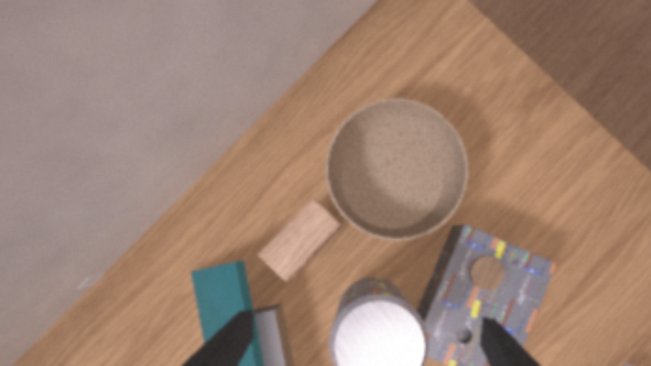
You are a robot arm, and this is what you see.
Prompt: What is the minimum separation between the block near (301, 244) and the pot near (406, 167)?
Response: 0.6 cm

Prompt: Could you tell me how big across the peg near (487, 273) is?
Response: 2.8 cm

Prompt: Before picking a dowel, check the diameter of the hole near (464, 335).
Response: 1.4 cm

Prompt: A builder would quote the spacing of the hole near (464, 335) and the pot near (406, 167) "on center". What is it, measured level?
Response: 15.4 cm

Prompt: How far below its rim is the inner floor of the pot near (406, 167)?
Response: 4.6 cm

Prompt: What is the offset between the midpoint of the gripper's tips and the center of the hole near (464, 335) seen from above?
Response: 10.2 cm

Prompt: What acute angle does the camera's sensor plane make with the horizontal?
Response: 10°

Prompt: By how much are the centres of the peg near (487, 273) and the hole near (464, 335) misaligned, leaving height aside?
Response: 5.7 cm

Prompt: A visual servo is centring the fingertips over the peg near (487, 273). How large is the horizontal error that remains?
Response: 10.6 cm

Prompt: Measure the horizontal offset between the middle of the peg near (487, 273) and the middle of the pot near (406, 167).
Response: 11.7 cm

